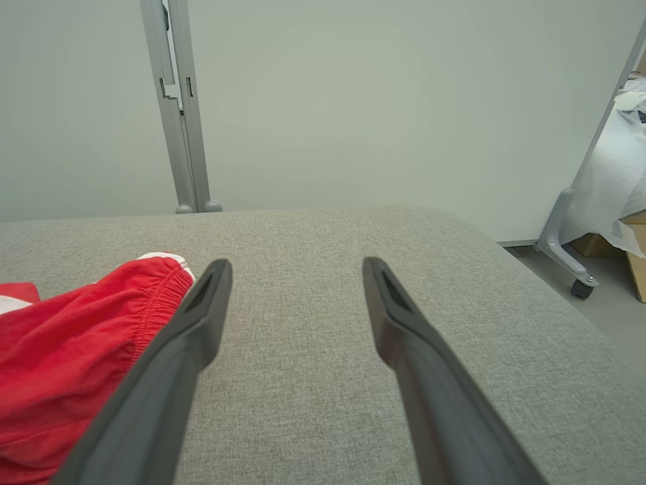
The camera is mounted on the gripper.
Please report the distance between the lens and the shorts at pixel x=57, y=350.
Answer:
15.0 cm.
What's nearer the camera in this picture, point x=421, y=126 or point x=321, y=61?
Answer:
Point x=321, y=61.
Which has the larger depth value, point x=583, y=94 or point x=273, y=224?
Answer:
Point x=583, y=94.
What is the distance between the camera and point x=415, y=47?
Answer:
62.4 cm.
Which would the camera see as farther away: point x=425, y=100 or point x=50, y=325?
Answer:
Point x=425, y=100.
